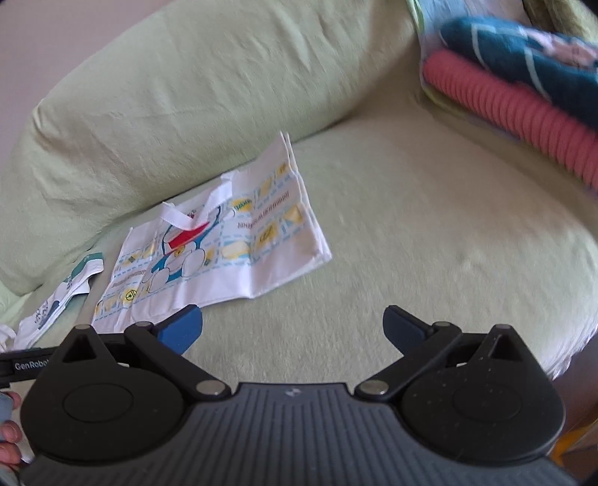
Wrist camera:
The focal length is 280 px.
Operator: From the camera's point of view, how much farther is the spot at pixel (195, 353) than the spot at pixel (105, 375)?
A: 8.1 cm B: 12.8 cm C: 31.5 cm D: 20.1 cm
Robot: D
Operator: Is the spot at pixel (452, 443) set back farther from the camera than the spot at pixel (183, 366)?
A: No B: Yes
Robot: A
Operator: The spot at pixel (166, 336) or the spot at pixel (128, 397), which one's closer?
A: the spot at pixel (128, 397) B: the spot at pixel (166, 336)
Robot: A
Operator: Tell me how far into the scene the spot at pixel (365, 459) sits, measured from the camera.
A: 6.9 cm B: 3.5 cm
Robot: B
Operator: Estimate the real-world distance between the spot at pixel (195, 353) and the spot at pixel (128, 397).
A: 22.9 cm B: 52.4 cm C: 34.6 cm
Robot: A
